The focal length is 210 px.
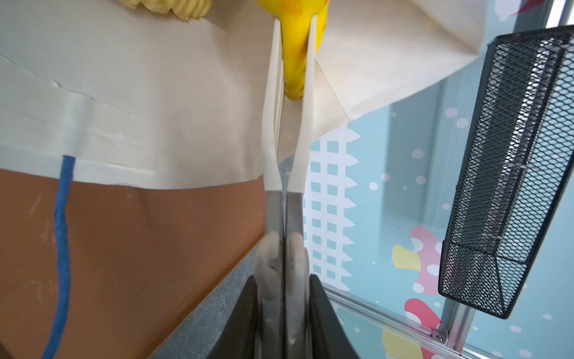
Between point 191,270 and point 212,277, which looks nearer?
point 191,270

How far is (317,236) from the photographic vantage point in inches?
27.32

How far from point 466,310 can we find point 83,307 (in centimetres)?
72.1

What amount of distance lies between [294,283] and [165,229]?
25.1 cm

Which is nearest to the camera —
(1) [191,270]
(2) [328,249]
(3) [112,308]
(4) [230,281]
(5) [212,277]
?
(3) [112,308]

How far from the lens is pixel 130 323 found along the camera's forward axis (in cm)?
24.8

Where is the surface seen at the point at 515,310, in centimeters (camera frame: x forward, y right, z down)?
(48.5, 50.9, 27.3)

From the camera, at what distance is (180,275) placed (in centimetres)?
29.8

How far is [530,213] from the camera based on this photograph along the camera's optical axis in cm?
34.9

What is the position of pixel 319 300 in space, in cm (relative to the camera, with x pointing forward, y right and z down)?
(7.7, 1.2, 4.1)

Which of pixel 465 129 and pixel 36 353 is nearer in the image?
pixel 36 353

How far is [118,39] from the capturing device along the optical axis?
0.555ft

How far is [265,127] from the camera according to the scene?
0.319 ft

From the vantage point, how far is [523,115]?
0.835 feet

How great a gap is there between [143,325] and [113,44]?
0.292 meters

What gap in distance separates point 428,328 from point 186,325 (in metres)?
0.652

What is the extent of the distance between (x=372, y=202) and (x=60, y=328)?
0.567m

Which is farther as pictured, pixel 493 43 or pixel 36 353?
pixel 493 43

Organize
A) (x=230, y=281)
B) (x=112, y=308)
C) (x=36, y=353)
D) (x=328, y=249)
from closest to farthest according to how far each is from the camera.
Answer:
(x=36, y=353), (x=112, y=308), (x=230, y=281), (x=328, y=249)

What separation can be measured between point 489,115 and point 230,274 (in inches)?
17.78

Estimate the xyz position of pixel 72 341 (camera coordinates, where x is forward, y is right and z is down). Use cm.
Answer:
(20.4, -20.7, 14.6)

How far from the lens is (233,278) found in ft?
1.341

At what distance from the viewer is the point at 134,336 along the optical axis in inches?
10.02
